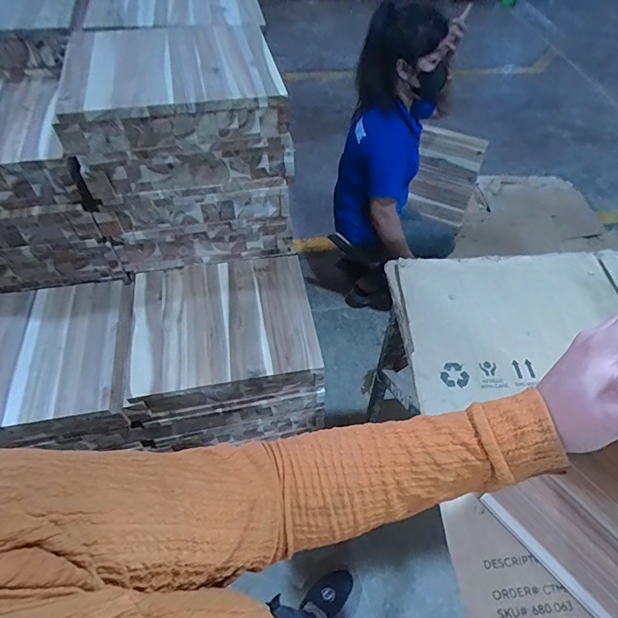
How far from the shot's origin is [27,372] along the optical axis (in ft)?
2.966

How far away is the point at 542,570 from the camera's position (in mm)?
501

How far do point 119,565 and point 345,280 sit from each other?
1.663m

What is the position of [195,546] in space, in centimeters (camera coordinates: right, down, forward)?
(-6.5, 13.9, 25.2)

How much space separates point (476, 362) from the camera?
694 mm

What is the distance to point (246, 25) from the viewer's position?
3.381ft

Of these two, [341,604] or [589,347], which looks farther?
[341,604]

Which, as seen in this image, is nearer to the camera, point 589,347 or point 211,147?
point 589,347

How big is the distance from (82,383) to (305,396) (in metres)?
0.458

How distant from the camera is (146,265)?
3.436ft

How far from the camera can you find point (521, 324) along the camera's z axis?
0.744m

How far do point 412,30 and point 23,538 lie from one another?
1394 mm

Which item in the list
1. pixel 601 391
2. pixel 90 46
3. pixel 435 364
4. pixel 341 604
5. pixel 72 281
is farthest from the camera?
pixel 341 604

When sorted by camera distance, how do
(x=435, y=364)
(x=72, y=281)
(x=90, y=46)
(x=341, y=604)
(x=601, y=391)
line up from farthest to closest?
(x=341, y=604), (x=72, y=281), (x=90, y=46), (x=435, y=364), (x=601, y=391)

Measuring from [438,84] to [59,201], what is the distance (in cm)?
110.4

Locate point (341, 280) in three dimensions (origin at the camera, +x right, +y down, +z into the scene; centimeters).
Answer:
(14.2, -11.6, 184.5)

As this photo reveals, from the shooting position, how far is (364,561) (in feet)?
3.940

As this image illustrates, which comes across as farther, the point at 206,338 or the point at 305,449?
the point at 206,338

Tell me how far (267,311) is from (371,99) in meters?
0.780

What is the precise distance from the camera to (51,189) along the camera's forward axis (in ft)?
2.780

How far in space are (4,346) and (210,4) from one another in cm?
93.8

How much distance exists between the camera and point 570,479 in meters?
0.348

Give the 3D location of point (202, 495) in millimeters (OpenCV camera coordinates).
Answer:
(-65, 115, 268)
